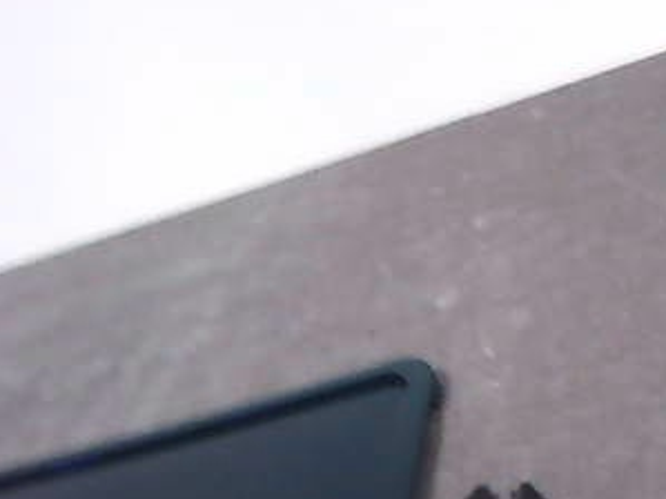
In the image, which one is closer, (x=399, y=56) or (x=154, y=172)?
(x=399, y=56)

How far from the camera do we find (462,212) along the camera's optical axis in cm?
59.3

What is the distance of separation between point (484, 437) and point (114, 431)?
21.3 centimetres

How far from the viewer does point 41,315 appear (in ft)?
2.40

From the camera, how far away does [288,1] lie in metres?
0.73

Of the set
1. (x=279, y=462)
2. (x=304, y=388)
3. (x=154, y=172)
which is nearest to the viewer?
(x=279, y=462)

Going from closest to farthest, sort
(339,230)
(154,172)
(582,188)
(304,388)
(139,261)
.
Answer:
(304,388) < (582,188) < (339,230) < (139,261) < (154,172)

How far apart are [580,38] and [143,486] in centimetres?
44.3

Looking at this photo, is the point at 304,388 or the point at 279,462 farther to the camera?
the point at 304,388

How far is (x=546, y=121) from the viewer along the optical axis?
0.67 meters

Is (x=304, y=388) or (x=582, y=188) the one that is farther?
(x=582, y=188)

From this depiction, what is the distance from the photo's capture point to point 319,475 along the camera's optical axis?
1.319 ft

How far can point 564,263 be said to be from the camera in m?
0.48

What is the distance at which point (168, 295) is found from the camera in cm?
66.6

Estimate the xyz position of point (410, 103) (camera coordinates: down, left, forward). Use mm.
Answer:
(-109, -58, 752)

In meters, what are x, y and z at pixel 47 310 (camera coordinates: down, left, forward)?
(0.042, 0.192, 0.732)

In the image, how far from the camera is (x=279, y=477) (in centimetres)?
41.2

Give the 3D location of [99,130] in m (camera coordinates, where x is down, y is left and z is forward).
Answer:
(-0.089, 0.173, 0.804)

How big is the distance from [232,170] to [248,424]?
36.7cm

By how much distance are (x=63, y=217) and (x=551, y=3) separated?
416mm

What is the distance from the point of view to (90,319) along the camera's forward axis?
685mm

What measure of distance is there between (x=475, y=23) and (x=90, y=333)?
33.4 cm

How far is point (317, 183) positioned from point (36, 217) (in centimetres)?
24.0
